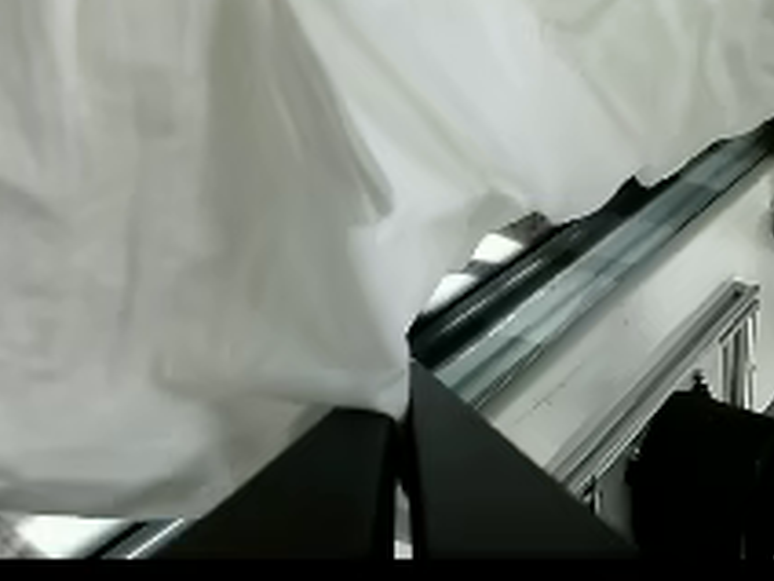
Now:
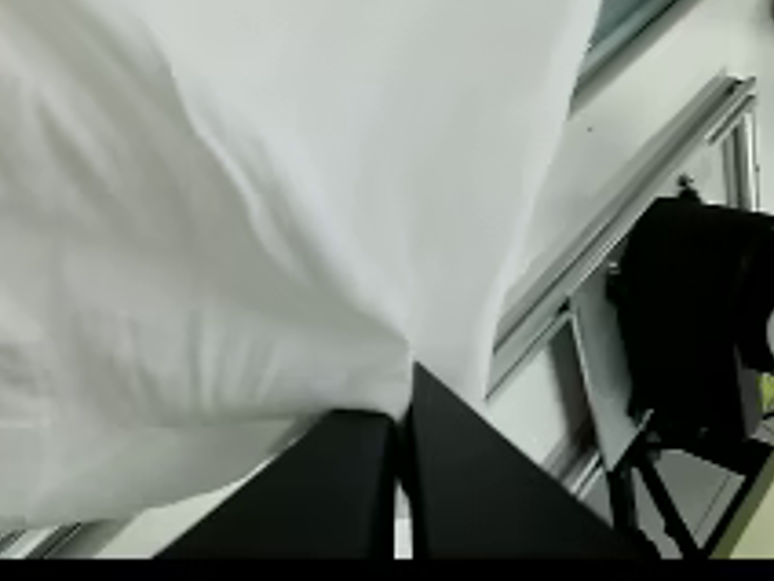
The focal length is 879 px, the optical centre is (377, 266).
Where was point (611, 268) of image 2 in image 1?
[634, 454]
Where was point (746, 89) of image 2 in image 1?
[752, 295]
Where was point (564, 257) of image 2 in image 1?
[592, 439]
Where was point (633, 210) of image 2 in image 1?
[653, 400]
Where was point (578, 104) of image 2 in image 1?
[618, 296]
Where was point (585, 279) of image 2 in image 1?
[611, 463]
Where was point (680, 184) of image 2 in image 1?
[694, 379]
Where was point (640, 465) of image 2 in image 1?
out of view
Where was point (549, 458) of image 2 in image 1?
out of view
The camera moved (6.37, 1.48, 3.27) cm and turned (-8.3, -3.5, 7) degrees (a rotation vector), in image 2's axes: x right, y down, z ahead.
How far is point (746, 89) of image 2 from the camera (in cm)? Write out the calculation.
In image 1: (752, 295)
Lens distortion: small
With the camera's turn undone = (752, 295) rotated by (8.3, 3.5, -7) degrees = (814, 115)
Parallax in x = 814 - 746 = 68 px
Pixels from centre = 814 - 377 = 437 px
Depth = (focal length * move right - pixels from centre * move ahead) / parallax = (879 * 6.37 - 437 * 3.27) / 68 = (5599.23 - 1428.99) / 68 = 4170.24 / 68 = 61.3 cm
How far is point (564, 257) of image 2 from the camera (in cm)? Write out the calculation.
In image 1: (592, 439)
Lens distortion: small
With the camera's turn undone = (592, 439) rotated by (8.3, 3.5, -7) degrees = (658, 281)
Parallax in x = 658 - 564 = 94 px
Pixels from centre = 658 - 377 = 281 px
Depth = (focal length * move right - pixels from centre * move ahead) / parallax = (879 * 6.37 - 281 * 3.27) / 94 = (5599.23 - 918.87) / 94 = 4680.36 / 94 = 49.8 cm
